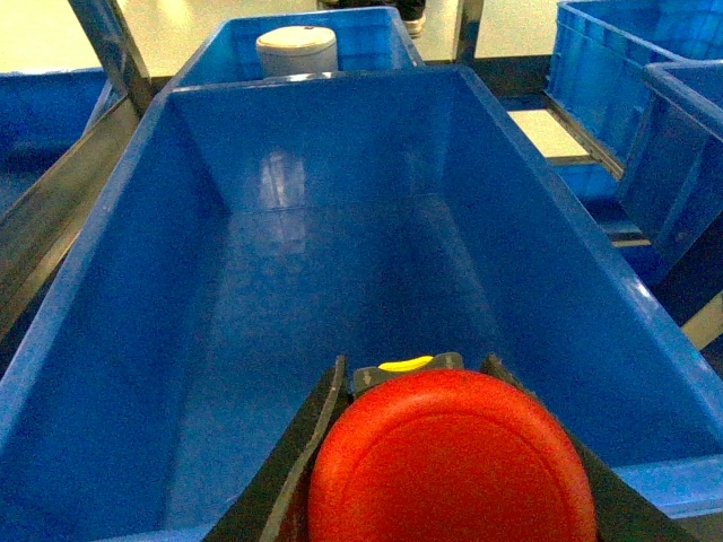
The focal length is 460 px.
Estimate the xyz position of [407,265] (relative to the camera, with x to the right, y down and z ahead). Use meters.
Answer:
(0.041, -0.016, 0.538)

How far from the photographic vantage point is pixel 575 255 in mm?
304

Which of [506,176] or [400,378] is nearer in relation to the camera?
[400,378]

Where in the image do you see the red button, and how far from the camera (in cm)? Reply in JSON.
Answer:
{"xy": [452, 463], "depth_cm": 6.2}

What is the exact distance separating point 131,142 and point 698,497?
18.95 inches

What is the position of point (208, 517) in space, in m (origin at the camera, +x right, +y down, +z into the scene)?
(-0.123, 0.179, 0.340)

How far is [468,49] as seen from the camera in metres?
0.895

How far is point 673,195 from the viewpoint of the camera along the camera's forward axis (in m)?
0.510

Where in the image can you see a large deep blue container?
[318,148]

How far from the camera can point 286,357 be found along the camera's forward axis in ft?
1.475

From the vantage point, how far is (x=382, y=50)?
876 mm

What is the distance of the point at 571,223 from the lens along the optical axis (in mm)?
310

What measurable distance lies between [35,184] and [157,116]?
273 millimetres

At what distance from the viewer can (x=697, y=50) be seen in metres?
0.914

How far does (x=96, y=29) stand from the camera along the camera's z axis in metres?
0.815

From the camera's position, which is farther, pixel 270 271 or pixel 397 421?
pixel 270 271

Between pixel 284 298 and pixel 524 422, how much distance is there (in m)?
0.457

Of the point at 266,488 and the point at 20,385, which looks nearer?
the point at 266,488

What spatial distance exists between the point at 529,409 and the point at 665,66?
61.5cm
